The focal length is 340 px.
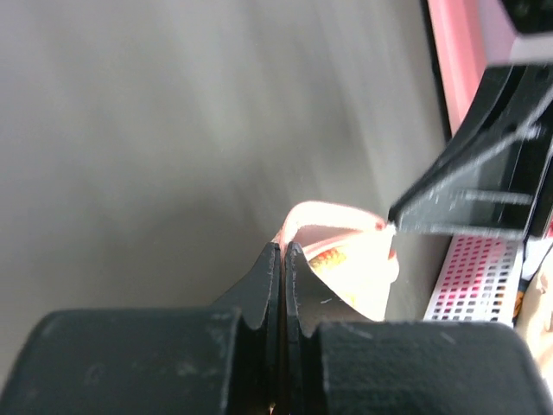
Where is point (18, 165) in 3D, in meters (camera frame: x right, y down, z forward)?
(-0.121, -0.020, 0.154)

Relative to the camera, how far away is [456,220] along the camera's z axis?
206 millimetres

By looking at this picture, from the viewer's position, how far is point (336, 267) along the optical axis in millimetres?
174

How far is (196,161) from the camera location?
0.717 ft

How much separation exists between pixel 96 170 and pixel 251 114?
11.8 cm

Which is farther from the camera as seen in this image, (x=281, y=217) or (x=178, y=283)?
(x=281, y=217)

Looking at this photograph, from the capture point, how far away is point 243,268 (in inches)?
9.49

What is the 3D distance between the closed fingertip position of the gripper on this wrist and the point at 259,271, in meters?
0.04

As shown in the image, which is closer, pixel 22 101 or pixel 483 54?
pixel 22 101

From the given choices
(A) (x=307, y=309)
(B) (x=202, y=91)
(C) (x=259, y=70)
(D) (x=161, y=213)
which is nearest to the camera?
(A) (x=307, y=309)

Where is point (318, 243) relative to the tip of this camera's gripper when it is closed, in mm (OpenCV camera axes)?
(18, -2, 19)

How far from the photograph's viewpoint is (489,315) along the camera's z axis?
0.36 m

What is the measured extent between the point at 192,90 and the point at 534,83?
20.3 centimetres

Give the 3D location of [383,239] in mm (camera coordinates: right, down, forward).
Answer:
(59, 18, 195)

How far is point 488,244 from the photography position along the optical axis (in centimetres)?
43.6

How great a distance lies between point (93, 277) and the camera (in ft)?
0.57

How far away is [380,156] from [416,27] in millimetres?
216

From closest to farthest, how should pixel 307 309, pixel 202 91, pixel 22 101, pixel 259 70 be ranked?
pixel 307 309 < pixel 22 101 < pixel 202 91 < pixel 259 70

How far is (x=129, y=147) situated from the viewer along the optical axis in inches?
7.45

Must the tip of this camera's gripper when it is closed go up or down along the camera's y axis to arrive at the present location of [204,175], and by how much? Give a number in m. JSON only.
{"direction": "up", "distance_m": 0.041}

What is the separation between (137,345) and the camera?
32 millimetres

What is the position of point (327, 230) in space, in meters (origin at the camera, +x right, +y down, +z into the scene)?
(0.025, 0.012, 0.183)

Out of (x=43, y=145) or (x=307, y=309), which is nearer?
(x=307, y=309)

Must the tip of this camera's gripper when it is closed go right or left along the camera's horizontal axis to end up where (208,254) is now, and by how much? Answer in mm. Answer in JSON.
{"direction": "left", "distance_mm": 48}

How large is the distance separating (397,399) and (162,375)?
0.02m

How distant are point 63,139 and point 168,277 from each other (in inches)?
3.67

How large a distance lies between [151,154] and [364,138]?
0.23m
